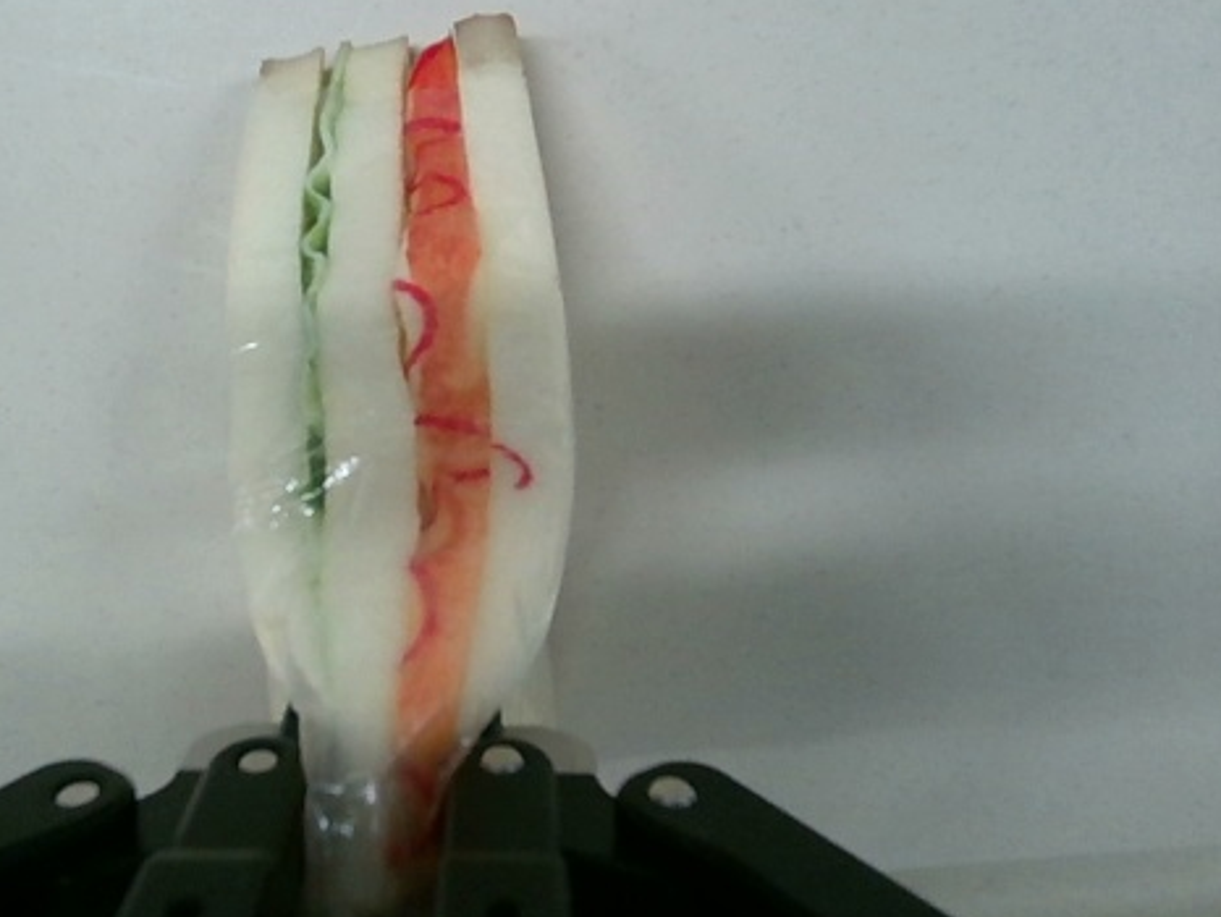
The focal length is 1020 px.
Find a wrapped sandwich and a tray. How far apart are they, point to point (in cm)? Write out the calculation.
Wrapped sandwich: at (404, 425), depth ~ 13.3 cm
Tray: at (952, 108), depth ~ 19.2 cm
Gap in the image plane ~ 11.4 cm
Depth gap = 19.2 - 13.3 = 5.9 cm
Total distance = sqrt(gap in the image plane**2 + depth gap**2) = sqrt(11.4**2 + 5.9**2) = 12.8 cm
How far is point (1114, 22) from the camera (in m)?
0.189
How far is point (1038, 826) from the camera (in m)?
0.216
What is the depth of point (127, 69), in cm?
19.3
